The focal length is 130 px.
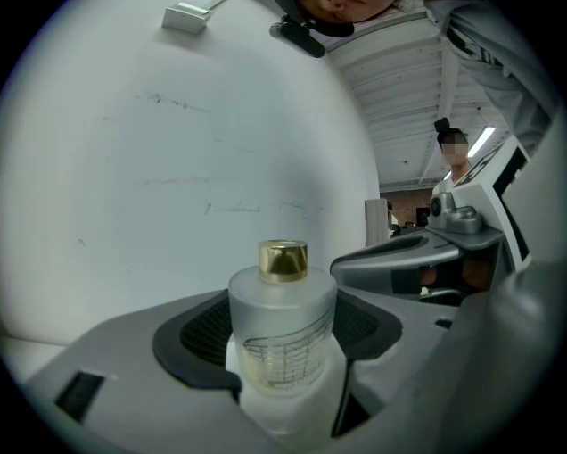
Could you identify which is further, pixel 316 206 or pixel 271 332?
pixel 316 206

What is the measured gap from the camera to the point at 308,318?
0.193 feet

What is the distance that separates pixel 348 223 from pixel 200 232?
529 mm

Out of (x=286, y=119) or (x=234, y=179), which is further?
(x=286, y=119)

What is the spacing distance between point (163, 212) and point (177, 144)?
8.8 cm

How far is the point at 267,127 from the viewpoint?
0.230m

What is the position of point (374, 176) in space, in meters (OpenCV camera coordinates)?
(1.050, -0.585, 1.322)

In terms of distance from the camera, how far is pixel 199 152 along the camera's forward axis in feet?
0.487

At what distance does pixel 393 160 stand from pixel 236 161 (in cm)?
461.2

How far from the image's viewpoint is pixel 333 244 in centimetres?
41.7

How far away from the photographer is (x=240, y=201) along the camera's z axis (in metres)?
0.192

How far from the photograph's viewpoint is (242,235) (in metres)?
0.193

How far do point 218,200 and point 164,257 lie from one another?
0.321 feet

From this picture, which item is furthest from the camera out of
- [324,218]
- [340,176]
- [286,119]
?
[340,176]

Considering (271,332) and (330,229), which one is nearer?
(271,332)

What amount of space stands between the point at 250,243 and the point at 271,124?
0.798ft

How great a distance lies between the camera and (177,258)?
13.2cm

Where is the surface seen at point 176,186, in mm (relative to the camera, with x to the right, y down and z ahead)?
(-126, -48, 132)

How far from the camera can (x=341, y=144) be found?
0.545 m

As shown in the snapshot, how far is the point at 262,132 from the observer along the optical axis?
223 millimetres

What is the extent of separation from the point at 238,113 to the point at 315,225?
290mm

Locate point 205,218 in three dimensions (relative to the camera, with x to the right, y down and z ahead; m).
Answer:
(-0.099, -0.010, 0.157)

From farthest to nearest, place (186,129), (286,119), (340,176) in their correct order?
(340,176) > (286,119) > (186,129)
